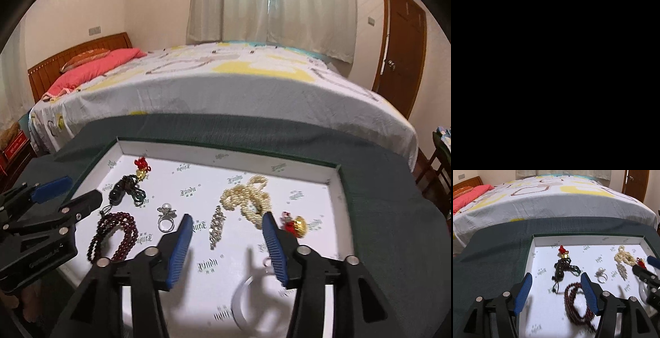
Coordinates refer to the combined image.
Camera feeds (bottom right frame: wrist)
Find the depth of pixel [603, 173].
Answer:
1142 mm
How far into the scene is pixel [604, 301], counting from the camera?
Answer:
70 mm
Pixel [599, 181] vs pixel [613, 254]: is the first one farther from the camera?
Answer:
Yes
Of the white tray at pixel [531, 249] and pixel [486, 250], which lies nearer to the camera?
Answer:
The white tray at pixel [531, 249]
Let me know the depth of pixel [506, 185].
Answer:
891 mm
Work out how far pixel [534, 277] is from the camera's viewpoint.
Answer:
180 mm
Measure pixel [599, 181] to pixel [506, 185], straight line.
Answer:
1545 mm
